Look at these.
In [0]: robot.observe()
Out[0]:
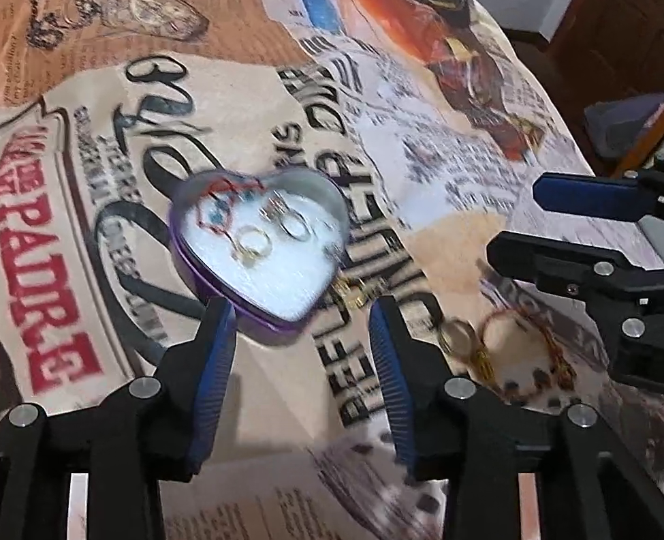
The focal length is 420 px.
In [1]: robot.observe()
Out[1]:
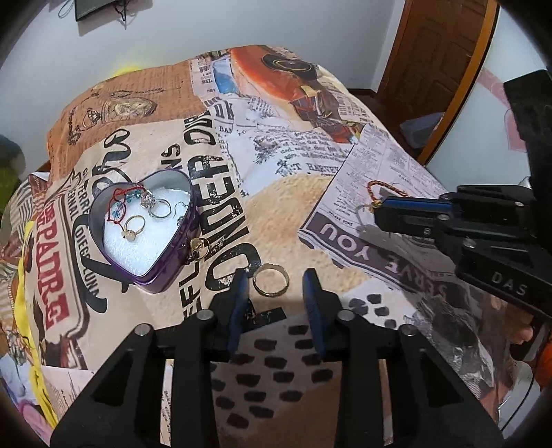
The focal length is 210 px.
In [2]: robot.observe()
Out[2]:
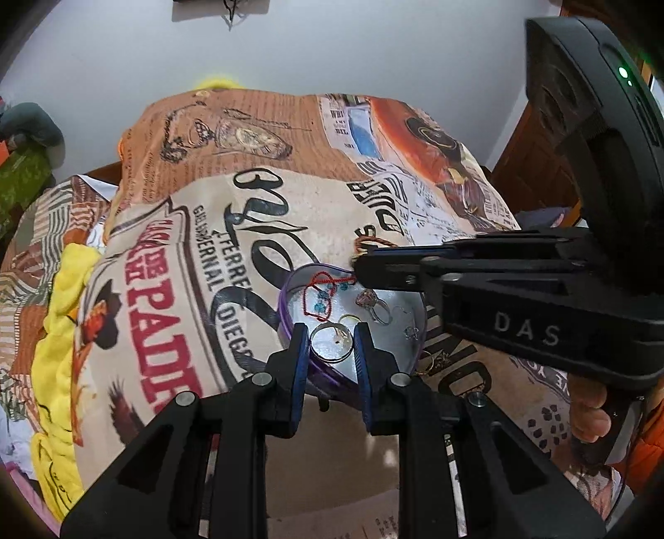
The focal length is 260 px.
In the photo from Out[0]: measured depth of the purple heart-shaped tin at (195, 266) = 8.0 inches
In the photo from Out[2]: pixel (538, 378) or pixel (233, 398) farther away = Pixel (538, 378)
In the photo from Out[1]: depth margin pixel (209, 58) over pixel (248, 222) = 12.8 inches
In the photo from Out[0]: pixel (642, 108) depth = 48.6 inches
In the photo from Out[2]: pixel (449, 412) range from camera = 2.5 inches
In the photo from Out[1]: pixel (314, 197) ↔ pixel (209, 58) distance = 24.4 inches
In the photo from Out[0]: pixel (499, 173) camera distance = 13.3 inches
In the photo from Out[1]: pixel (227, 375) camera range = 3.5 inches
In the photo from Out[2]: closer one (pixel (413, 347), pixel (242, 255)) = Pixel (413, 347)
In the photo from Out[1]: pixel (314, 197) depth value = 7.2 inches
